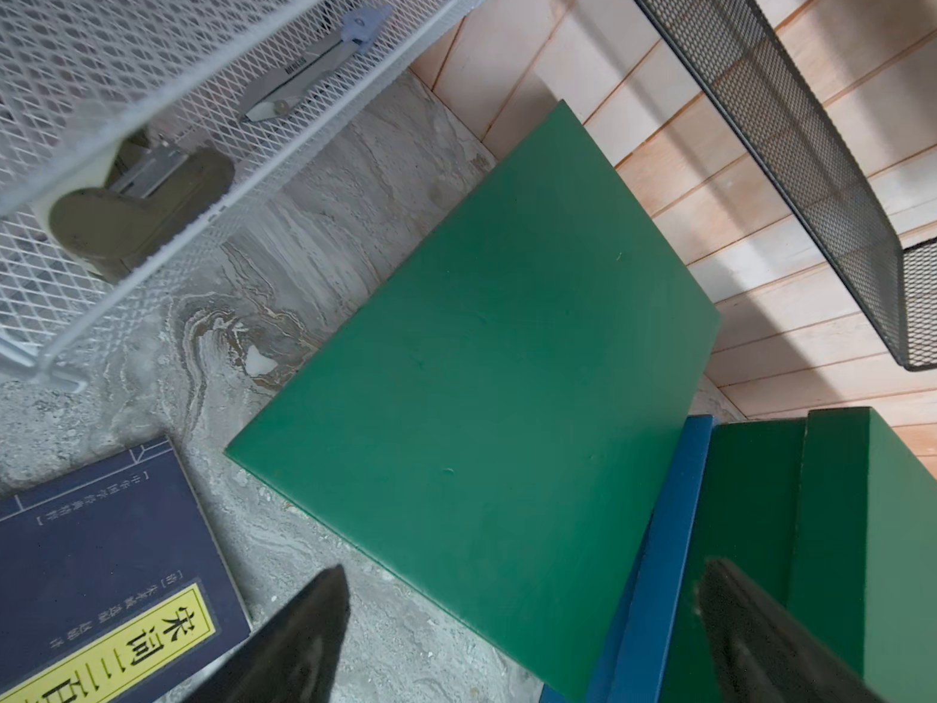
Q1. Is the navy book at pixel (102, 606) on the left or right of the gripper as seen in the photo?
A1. The answer is left.

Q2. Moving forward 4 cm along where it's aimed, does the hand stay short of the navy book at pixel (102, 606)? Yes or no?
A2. yes

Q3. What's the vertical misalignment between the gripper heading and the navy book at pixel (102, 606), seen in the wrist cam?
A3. That's 13 cm down, gripper frame.

